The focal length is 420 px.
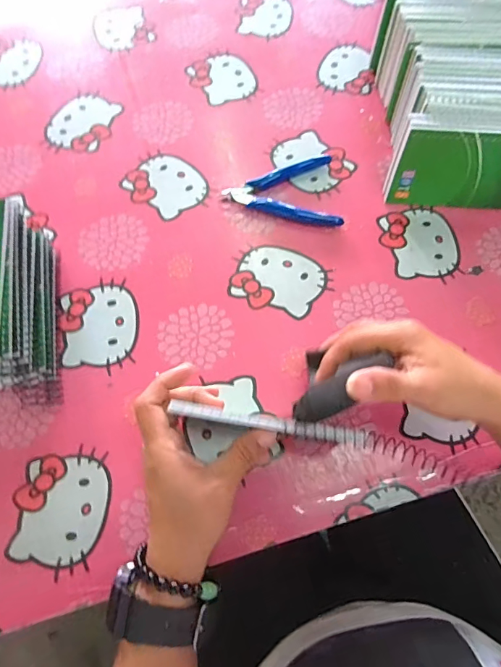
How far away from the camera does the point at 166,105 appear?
1.582 feet

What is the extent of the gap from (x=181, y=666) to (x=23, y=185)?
446 millimetres

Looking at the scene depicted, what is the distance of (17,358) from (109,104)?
33.0 cm

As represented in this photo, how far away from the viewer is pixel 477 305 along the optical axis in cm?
39.2

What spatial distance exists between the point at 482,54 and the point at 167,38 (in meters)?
0.36

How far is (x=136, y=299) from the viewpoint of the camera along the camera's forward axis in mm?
392

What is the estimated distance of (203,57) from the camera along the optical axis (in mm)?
511

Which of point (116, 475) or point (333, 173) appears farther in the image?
point (333, 173)

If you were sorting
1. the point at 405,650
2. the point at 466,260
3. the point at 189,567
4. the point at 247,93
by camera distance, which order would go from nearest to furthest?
1. the point at 189,567
2. the point at 405,650
3. the point at 466,260
4. the point at 247,93

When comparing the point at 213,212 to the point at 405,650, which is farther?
the point at 213,212

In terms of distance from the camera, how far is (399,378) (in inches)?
10.18

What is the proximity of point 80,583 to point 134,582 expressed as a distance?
6.7 centimetres

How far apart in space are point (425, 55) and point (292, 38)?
0.660ft

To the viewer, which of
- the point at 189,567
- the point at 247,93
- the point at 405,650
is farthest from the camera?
the point at 247,93

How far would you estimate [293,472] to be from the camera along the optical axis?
13.43 inches

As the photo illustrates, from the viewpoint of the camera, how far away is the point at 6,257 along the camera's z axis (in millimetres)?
314

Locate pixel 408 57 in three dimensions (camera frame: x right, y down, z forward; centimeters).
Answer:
(15.5, -27.1, 41.3)

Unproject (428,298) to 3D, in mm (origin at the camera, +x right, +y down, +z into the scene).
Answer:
(168, -33, 396)

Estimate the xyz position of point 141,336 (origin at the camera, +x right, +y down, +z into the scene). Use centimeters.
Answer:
(-9.8, 0.3, 37.9)

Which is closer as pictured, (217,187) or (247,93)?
(217,187)

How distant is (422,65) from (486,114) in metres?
0.08

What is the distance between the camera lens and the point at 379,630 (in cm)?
34.6

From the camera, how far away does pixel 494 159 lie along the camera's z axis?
387mm
